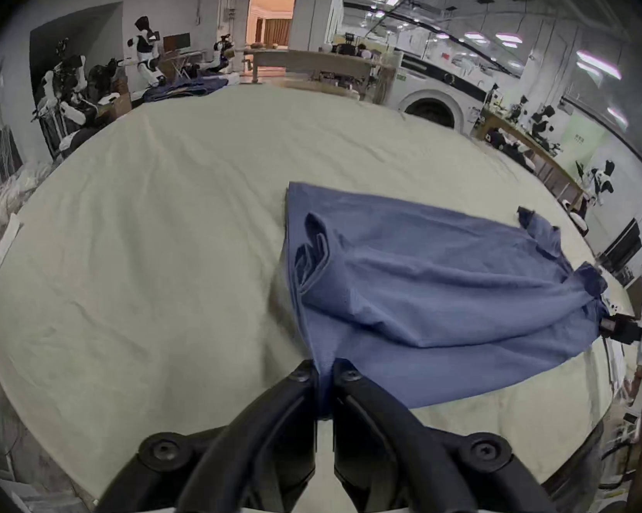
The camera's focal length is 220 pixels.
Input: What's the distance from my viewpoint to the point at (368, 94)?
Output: about 1.211 meters
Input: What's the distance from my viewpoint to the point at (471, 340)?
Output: about 0.165 meters
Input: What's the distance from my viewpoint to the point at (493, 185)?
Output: about 0.446 meters
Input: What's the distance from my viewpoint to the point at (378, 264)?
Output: about 0.192 meters
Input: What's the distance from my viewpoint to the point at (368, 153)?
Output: about 0.378 meters
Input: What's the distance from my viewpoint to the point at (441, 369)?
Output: about 0.149 meters
